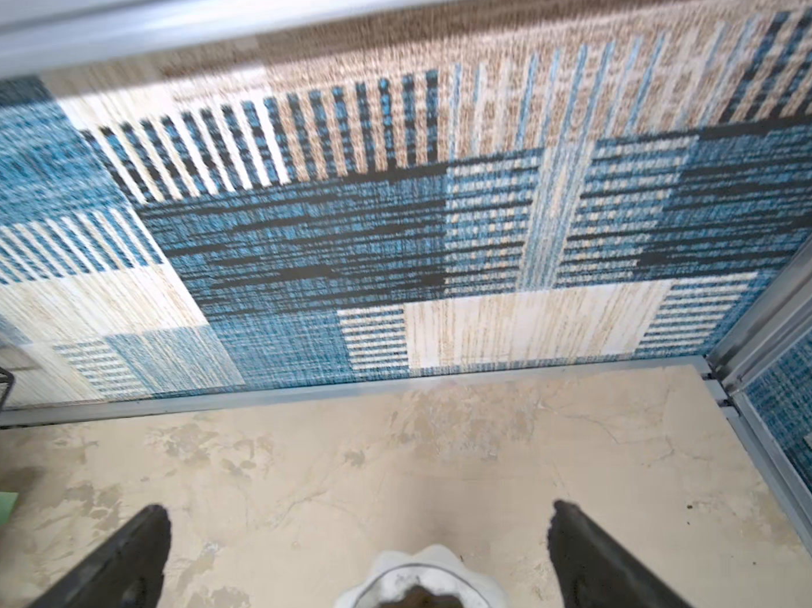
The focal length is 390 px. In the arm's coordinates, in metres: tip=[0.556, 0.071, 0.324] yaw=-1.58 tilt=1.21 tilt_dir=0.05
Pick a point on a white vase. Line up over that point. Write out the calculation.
White vase: pixel (417, 574)
Where the gripper would land: (391, 590)
Offset right in the image ≈ 0.010 m
Offset up in the image ≈ 0.004 m
Image right, in the arm's axes = (cos(yaw), sin(yaw)) = (cos(-1.58), sin(-1.58)) = (-0.009, -1.000)
Image up, in the arm's axes = (-sin(yaw), cos(yaw)) = (1.000, -0.009)
Move = offset right × image right + offset up × image up = 0.010 × (-0.009, -1.000) + 0.004 × (1.000, -0.009) = (0.004, -0.010) m
New position = tip + move = (0.556, 0.071) + (0.004, -0.010) = (0.560, 0.061) m
Length of the move = √(0.004² + (-0.010)²) = 0.011 m
Lined up to begin with (within 0.02 m)? 0.011 < 0.02, so yes
